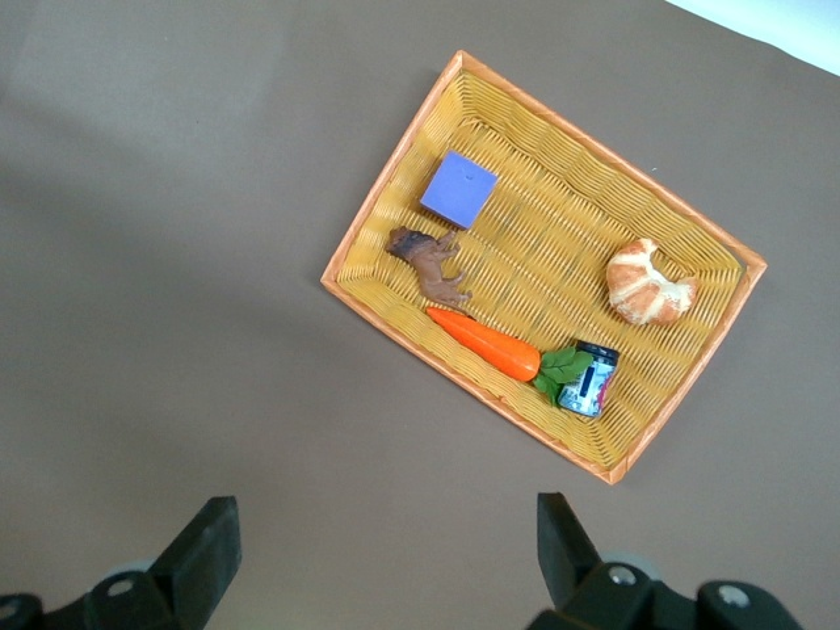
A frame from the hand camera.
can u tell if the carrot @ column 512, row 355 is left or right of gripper right
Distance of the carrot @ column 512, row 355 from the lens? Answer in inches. 22.3
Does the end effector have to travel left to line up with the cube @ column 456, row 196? nope
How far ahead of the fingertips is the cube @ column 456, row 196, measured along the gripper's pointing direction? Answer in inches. 15.0
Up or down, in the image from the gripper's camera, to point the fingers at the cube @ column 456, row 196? up
